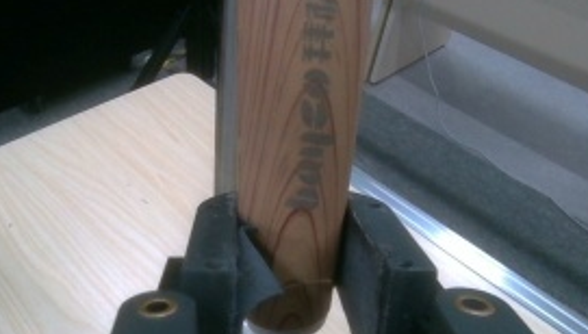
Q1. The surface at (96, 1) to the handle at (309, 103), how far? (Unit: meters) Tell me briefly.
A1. Somewhere around 1.42 m.

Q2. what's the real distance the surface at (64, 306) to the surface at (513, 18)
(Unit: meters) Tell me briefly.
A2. Looks like 1.56 m.

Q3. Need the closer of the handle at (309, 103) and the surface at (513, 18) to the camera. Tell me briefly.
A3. The handle at (309, 103) is closer to the camera.

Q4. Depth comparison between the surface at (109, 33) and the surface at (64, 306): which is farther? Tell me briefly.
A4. That's the surface at (109, 33).

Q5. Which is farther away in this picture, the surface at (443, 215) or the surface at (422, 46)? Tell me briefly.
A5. The surface at (422, 46) is farther.

